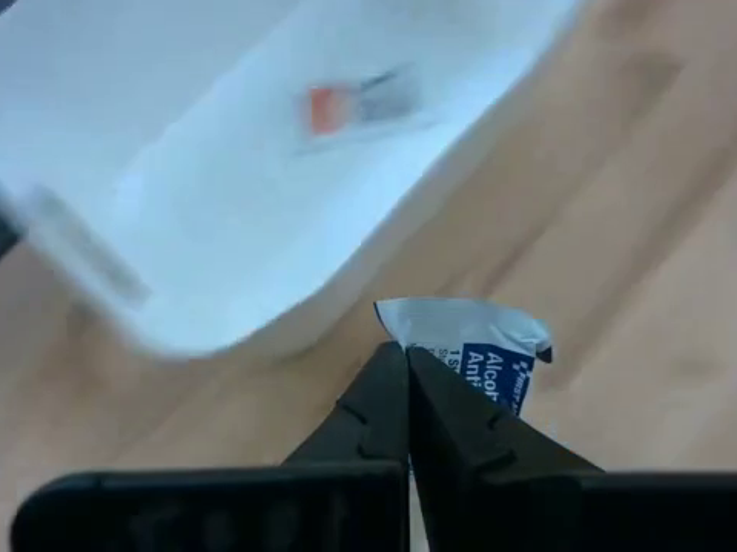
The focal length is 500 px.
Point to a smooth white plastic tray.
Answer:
[146,284]

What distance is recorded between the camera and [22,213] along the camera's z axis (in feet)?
0.455

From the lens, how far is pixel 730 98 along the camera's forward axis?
0.219 m

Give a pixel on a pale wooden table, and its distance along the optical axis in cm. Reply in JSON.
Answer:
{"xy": [700, 230], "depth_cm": 20.3}

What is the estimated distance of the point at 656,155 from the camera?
21.4 cm

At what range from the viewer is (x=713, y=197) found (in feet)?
0.679

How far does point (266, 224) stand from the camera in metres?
0.216

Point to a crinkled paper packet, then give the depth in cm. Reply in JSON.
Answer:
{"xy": [479, 356], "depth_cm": 11.2}

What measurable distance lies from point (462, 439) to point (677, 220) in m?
0.186

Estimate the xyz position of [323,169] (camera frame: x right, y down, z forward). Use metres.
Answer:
(-0.020, -0.047, 0.221)

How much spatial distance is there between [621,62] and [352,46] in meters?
0.124

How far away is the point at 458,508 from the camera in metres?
0.068

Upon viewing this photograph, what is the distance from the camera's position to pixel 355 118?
0.223 meters

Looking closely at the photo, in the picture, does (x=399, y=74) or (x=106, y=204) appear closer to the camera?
(x=106, y=204)

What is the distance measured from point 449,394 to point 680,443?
149 mm

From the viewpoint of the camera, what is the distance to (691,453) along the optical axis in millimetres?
180

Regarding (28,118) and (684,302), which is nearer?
(28,118)

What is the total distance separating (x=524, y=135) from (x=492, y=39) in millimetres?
47

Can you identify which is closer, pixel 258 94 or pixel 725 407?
pixel 725 407

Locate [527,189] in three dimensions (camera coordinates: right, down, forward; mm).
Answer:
(68, -37, 215)
